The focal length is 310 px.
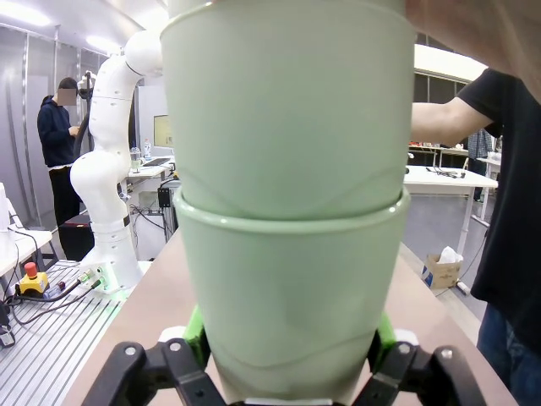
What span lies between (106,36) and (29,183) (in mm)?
2434

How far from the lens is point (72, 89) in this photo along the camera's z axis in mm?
1980

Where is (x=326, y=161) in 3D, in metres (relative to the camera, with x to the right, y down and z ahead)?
(0.012, -0.012, 0.065)

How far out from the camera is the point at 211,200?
0.079m

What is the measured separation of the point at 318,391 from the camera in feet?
0.311

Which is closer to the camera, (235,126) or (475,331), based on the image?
(235,126)

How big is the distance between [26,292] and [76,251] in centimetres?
156.7

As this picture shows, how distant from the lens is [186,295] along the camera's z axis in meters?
0.556

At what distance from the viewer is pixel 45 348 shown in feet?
1.743

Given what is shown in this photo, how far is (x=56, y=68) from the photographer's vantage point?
3081 mm

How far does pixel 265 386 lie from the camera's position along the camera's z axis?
94mm

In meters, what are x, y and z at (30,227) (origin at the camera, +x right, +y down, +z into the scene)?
(-2.901, 0.120, 2.865)

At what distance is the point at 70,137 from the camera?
2.073m

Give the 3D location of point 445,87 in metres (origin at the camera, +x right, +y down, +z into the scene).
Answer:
(3.323, -2.462, 4.720)

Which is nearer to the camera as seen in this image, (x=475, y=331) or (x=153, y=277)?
(x=153, y=277)

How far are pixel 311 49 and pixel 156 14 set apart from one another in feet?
13.500

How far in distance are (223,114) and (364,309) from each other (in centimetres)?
6.8

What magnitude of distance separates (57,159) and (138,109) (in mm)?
1412

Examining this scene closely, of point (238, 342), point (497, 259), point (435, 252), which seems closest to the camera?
point (238, 342)

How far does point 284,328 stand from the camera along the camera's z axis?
0.288 feet

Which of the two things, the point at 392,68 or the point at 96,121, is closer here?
the point at 392,68

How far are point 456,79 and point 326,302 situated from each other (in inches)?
246.72

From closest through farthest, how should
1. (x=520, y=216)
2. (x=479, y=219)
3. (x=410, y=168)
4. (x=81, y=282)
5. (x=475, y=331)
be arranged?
(x=520, y=216) < (x=81, y=282) < (x=475, y=331) < (x=410, y=168) < (x=479, y=219)
